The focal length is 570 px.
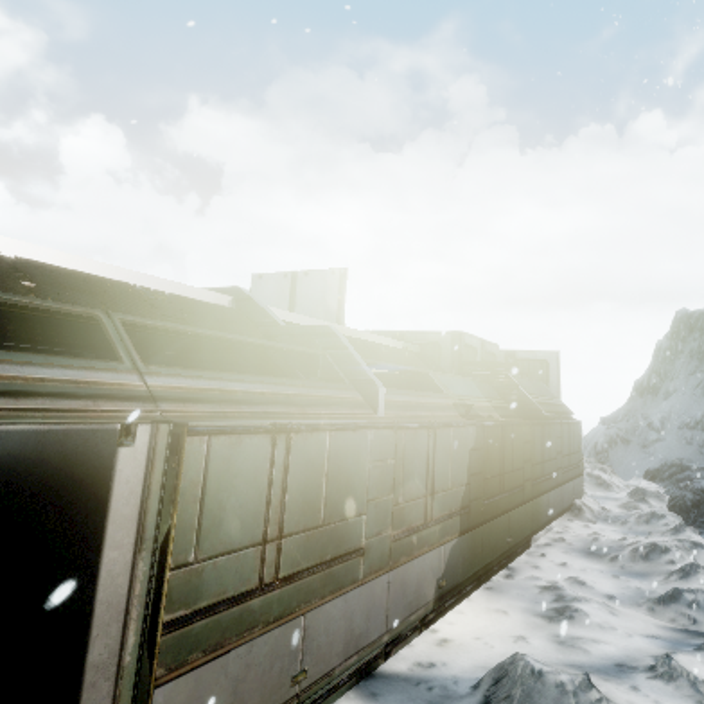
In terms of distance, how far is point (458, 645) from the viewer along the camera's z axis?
323 inches

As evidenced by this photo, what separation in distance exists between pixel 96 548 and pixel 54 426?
93 centimetres

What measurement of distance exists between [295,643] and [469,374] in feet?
32.3

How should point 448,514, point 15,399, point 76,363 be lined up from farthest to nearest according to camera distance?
point 448,514 → point 76,363 → point 15,399

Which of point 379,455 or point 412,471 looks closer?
point 379,455

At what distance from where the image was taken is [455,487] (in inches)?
380

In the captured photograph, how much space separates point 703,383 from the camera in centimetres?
3281

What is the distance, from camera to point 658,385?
3593 centimetres

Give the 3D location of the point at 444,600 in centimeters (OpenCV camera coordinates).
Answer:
(150, 377, 928)

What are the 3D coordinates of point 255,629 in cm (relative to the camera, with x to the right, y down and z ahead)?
(-79, 242, 561)

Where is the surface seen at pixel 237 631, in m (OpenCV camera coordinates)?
(-0.91, 2.34, 5.42)

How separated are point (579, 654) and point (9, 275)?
8.23m

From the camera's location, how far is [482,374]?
14.2m

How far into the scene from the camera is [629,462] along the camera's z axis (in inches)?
1218

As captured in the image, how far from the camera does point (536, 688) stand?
20.2ft

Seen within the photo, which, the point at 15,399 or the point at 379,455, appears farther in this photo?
the point at 379,455

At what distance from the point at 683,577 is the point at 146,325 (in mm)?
11245

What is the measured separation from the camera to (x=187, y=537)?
4.90 meters

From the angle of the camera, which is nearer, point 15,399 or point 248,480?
point 15,399

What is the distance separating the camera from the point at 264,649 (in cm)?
573

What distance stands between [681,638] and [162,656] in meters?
7.95

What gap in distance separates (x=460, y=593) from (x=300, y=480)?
5.14 meters

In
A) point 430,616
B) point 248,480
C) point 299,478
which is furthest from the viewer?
point 430,616
